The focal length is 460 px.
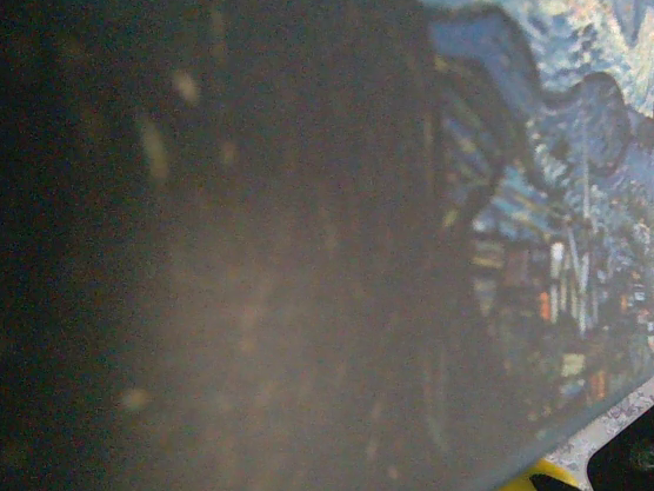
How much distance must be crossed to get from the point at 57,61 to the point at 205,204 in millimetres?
12

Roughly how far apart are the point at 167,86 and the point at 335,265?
18 mm

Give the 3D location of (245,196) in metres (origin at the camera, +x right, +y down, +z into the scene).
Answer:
(-0.006, -0.004, 0.034)

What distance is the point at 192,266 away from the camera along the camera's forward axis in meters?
0.031

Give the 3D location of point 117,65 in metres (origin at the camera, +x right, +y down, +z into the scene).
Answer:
(-0.014, -0.012, 0.030)

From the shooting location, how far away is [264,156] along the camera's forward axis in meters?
0.035

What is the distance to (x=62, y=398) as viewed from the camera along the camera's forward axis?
0.087ft

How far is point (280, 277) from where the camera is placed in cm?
3.5

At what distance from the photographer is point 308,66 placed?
0.038 meters

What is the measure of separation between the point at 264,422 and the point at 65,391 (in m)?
0.013

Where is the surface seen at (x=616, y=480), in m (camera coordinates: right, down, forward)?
(0.089, 0.072, 0.141)

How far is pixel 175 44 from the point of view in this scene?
0.032 meters

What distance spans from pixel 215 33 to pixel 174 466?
0.030 m

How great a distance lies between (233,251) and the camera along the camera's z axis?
0.033 m

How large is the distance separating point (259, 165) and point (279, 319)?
0.038ft

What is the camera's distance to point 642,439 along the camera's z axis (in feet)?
0.462

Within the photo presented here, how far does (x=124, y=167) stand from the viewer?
0.029m

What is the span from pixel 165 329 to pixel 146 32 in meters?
0.020
